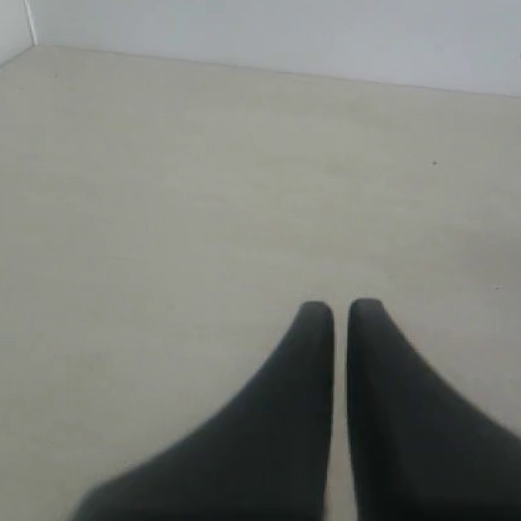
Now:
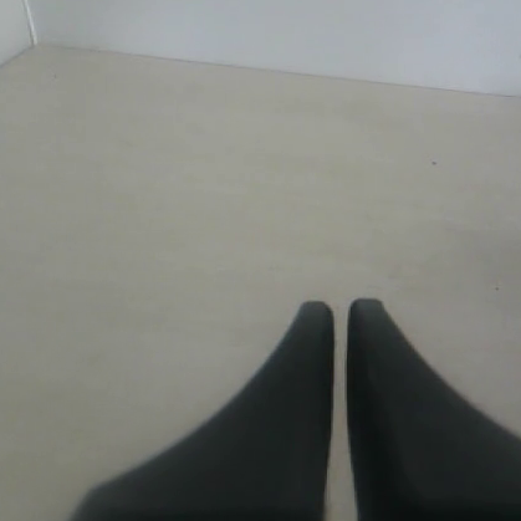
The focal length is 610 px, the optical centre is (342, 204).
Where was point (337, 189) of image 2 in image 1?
[337, 189]
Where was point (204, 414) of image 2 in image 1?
[205, 414]
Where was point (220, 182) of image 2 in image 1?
[221, 182]
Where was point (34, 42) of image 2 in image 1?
[34, 42]
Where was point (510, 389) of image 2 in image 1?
[509, 389]
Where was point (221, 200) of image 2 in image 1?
[222, 201]
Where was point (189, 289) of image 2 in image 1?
[190, 289]
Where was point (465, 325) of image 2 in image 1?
[465, 324]
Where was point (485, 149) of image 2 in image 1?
[485, 150]
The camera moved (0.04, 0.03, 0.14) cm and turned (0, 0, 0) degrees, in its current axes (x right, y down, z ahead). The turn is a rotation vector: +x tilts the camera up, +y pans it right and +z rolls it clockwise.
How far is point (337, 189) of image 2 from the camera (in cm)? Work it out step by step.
Match in image 1: (337, 189)
Lens distortion: small
Without the rotation = (337, 189) rotated by (0, 0, 0) degrees = (337, 189)
Shift in x = 337 - 337 = 0 px, too small to triangulate
Depth by eye ≈ 48.9 cm
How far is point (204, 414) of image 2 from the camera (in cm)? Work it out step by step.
Match in image 1: (205, 414)
Lens distortion: small
Without the rotation = (205, 414) rotated by (0, 0, 0) degrees = (205, 414)
Shift in x = 205 - 204 = 1 px, too small to triangulate
Depth by eye ≈ 30.9 cm
